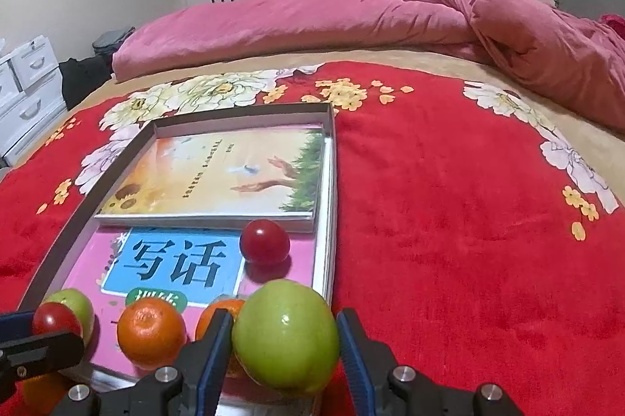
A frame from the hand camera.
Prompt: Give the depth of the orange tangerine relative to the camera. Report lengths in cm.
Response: approximately 14.2 centimetres

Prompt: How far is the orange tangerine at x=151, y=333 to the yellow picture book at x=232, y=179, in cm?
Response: approximately 15.6 centimetres

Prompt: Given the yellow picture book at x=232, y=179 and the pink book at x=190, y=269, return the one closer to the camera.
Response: the pink book

